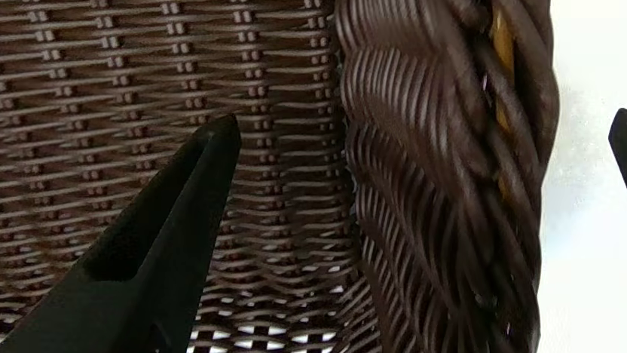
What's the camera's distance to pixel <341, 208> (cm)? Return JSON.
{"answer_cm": 16.4}
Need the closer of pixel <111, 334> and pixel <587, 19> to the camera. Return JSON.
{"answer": "pixel <111, 334>"}
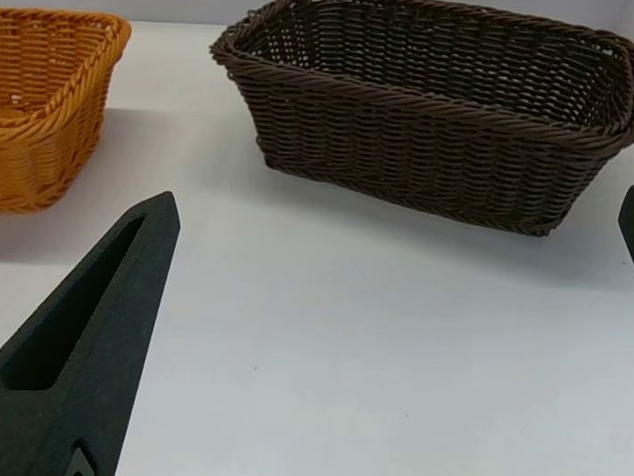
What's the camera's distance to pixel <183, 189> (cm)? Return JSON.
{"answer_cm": 44.5}
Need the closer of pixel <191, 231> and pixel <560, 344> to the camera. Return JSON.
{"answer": "pixel <560, 344>"}
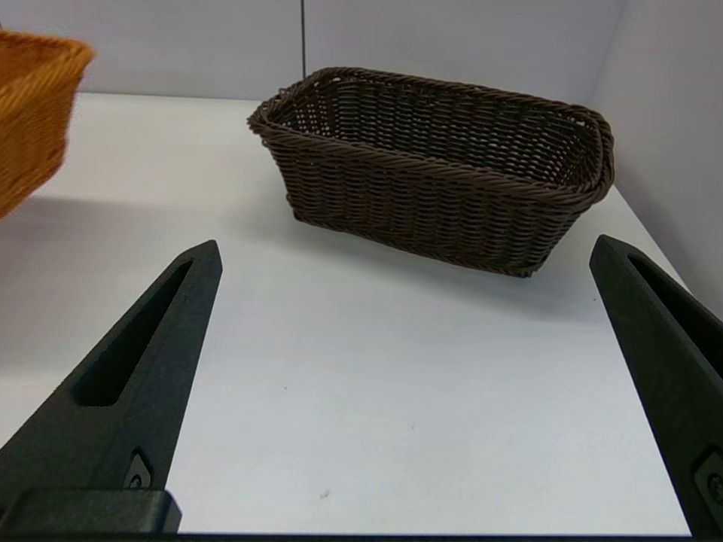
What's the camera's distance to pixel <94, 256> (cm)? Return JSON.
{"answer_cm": 41.4}
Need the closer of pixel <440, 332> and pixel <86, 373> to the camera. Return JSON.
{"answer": "pixel <86, 373>"}
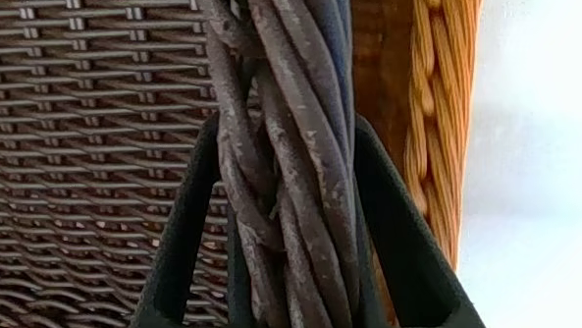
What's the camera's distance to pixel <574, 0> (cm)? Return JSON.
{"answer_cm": 25.4}
